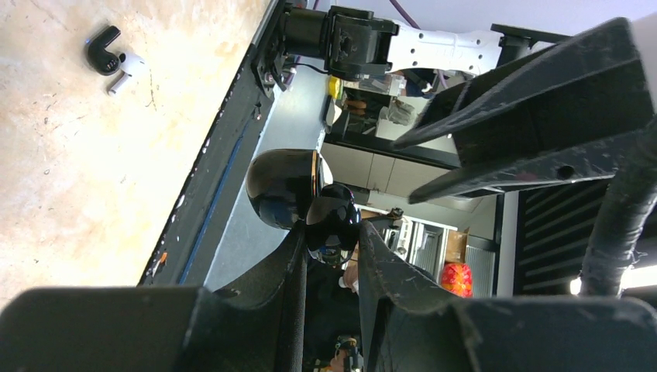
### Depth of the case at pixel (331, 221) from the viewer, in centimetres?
13 centimeters

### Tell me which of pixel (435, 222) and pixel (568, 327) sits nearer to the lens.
pixel (568, 327)

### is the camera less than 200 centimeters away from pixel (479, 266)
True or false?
false

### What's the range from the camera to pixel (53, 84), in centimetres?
18 centimeters

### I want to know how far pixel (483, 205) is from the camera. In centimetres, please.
434 centimeters

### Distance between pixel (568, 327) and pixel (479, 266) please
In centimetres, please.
444 centimeters

